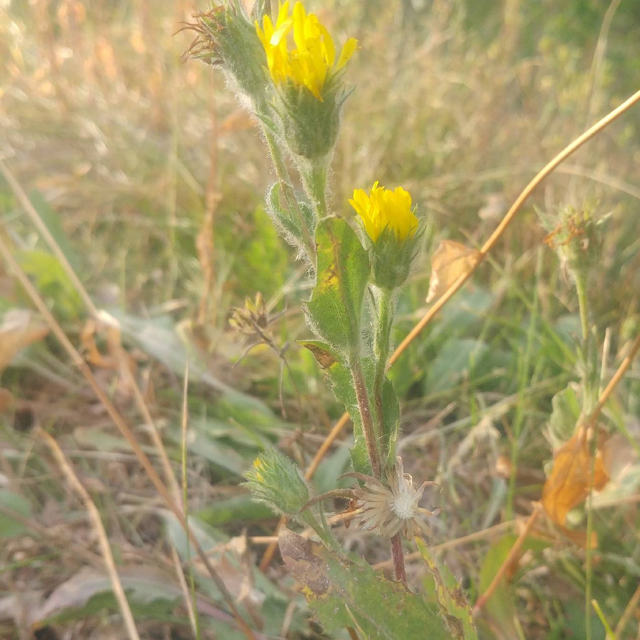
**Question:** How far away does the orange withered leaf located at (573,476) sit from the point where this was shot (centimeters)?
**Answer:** Depth: 26.5cm.

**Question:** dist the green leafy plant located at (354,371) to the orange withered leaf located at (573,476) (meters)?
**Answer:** Around 0.121m.

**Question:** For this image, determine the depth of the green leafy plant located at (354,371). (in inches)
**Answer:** Estimated at 6.6in.

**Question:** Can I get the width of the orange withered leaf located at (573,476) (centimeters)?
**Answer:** About 1.6cm, judging by the image.

